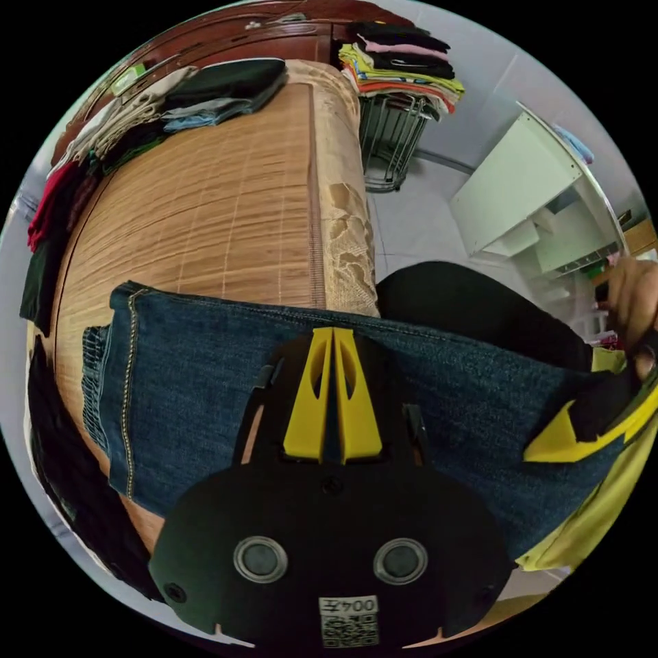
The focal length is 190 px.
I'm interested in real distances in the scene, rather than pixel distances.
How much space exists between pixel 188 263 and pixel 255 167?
233mm

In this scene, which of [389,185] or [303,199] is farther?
[389,185]

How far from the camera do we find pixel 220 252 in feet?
0.84

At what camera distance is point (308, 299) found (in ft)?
0.83

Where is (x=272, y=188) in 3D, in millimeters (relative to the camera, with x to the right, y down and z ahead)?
(-103, -259, 274)

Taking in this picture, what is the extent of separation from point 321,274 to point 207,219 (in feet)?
0.78

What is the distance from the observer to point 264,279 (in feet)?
0.83

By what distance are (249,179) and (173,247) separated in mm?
187

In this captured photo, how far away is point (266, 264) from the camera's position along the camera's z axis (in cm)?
25.6

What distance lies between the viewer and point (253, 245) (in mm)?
259

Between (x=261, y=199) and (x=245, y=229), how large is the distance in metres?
0.07

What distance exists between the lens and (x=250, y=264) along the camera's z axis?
25.6 centimetres

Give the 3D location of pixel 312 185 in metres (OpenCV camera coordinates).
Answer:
(-0.031, -0.261, 0.276)

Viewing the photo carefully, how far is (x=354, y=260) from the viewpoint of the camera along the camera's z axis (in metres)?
0.26

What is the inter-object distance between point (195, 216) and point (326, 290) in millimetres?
294

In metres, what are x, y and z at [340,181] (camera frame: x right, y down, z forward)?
(0.018, -0.278, 0.284)

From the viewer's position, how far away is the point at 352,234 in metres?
0.27

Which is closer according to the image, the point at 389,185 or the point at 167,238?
the point at 167,238

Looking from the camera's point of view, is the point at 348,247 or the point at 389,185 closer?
the point at 348,247

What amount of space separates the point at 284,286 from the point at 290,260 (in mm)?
41

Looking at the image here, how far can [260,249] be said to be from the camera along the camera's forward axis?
25.9cm
